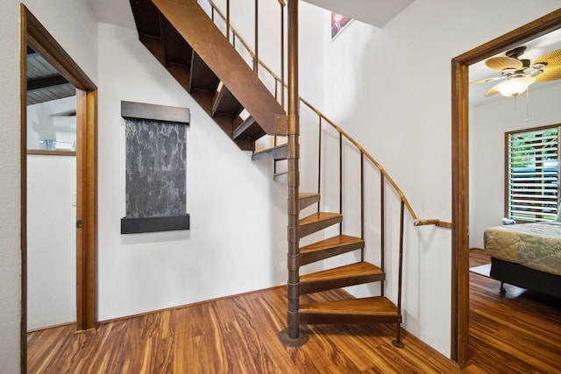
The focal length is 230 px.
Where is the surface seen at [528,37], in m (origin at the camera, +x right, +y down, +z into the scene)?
(1.39, -0.84, 1.32)

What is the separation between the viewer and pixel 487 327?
2.05 m

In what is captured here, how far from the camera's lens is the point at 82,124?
1.99m

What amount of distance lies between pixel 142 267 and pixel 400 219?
245 centimetres

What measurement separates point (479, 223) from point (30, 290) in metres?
6.45

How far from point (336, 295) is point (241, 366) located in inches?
56.5

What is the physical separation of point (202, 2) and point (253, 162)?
179 cm

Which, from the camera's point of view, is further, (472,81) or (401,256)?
(472,81)

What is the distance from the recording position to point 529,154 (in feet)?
13.0

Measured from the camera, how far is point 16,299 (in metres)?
1.06

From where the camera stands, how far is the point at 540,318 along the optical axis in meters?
2.18

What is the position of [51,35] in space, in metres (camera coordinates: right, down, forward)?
(-1.34, -0.88, 1.37)

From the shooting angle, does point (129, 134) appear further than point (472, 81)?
No

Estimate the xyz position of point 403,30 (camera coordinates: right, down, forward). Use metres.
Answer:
(1.07, -1.36, 2.04)

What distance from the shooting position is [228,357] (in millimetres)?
1714

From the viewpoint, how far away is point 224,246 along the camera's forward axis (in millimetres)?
2598

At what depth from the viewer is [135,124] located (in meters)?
2.25

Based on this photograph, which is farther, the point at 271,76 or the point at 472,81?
the point at 472,81

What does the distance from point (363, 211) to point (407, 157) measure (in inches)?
27.7

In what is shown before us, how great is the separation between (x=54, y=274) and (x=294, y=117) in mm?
2550

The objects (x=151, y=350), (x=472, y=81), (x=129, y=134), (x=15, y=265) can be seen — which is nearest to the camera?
(x=15, y=265)

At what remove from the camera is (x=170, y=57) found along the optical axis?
218 cm

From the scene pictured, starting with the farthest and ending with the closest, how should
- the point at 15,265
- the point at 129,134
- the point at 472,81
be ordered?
the point at 472,81
the point at 129,134
the point at 15,265
